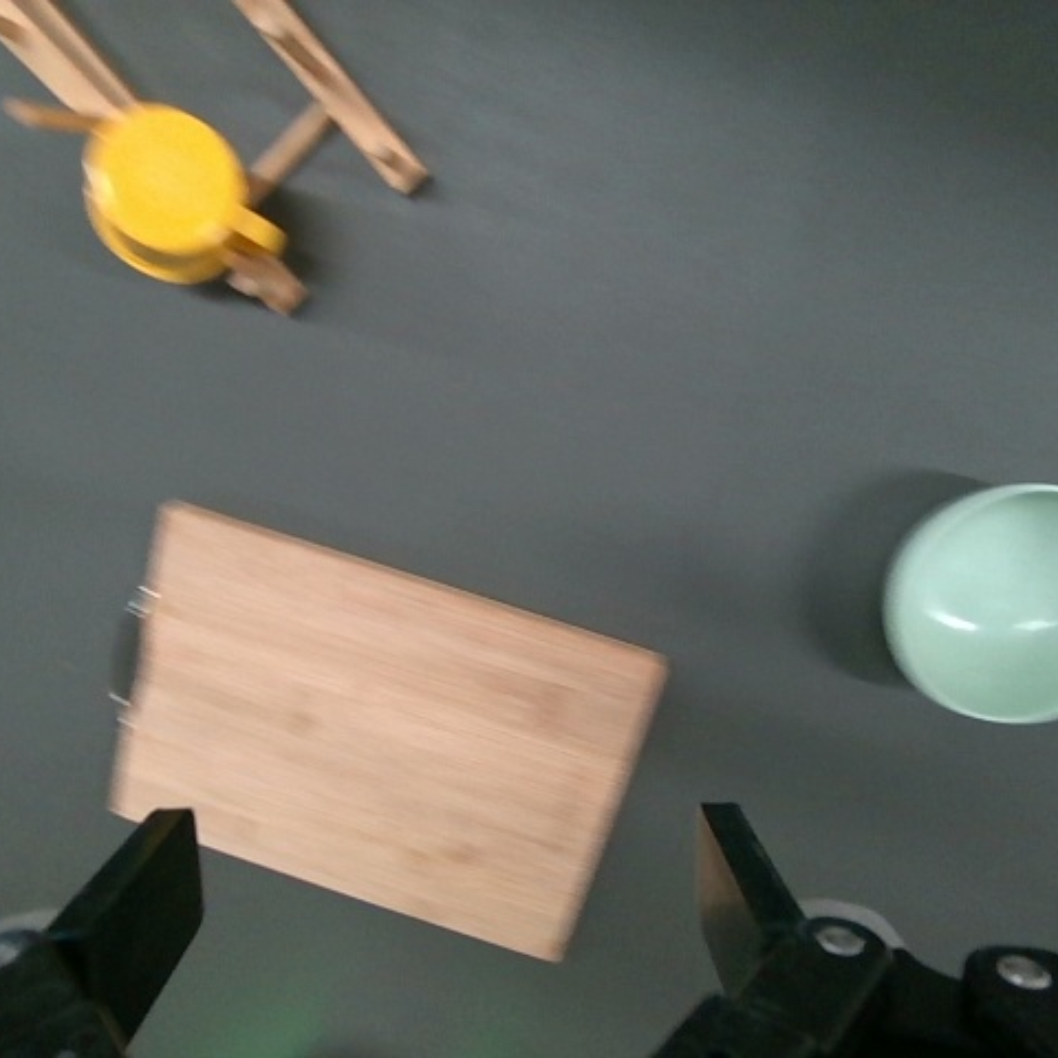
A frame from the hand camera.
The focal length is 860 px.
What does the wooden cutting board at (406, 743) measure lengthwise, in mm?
333 millimetres.
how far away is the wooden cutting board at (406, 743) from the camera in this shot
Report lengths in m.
0.566 metres.
